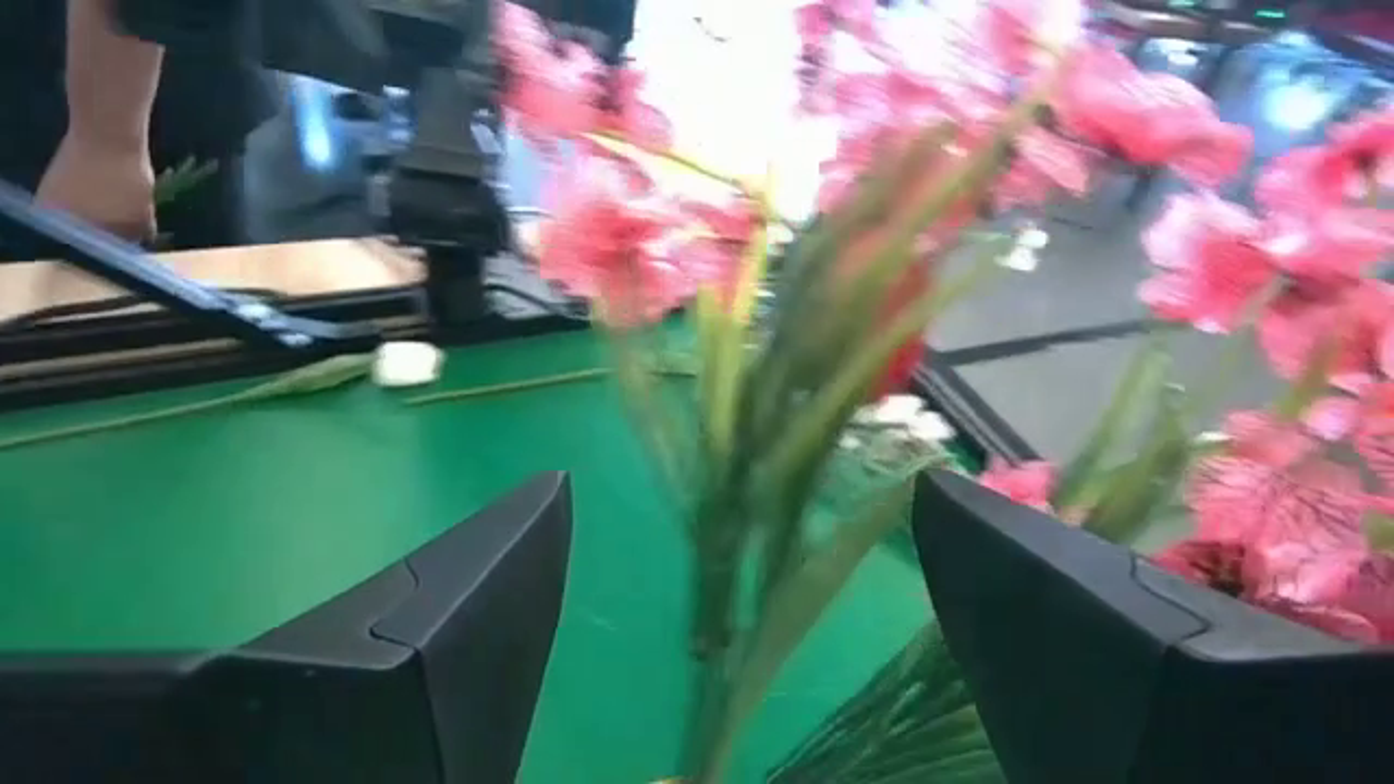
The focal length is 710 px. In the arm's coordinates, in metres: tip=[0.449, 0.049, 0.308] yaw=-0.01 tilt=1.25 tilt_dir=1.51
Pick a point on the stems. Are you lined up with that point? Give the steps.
Stems: pixel (752, 436)
Where the gripper would land if lowered vertically: below the image
Gap right in the image ≈ 0.008 m
Gap up in the image ≈ 0.054 m
Image right, in the arm's axes = (cos(yaw), sin(yaw)) = (cos(-0.01), sin(-0.01)) = (1.000, -0.010)
Image up, in the arm's axes = (-sin(yaw), cos(yaw)) = (0.010, 1.000)
Move = gap right × image right + gap up × image up = 0.008 × (1.000, -0.010) + 0.054 × (0.010, 1.000) = (0.009, 0.054) m
Goal = tip + move = (0.449, 0.049) + (0.009, 0.054) = (0.458, 0.103) m
Distance to move = √(0.009² + 0.054²) = 0.055 m
Lined up (within 0.02 m)? 0.055 ≥ 0.02, so no
